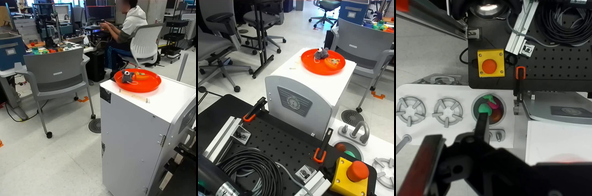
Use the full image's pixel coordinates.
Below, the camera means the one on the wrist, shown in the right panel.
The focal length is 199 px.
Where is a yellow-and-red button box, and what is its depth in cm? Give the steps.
Location: (481, 58)
Endpoints: (478, 64), (504, 62)
Size in the image = sqrt((504 - 478)^2 + (64 - 62)^2) = 26 px
True size: about 7.3 cm
Depth = focal length * true size / size in the image = 199 * 7.3 / 26 = 55.9 cm
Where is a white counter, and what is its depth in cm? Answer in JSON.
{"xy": [456, 90], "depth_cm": 91.8}
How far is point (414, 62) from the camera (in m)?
1.34
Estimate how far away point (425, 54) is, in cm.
133.1
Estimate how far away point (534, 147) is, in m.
0.56
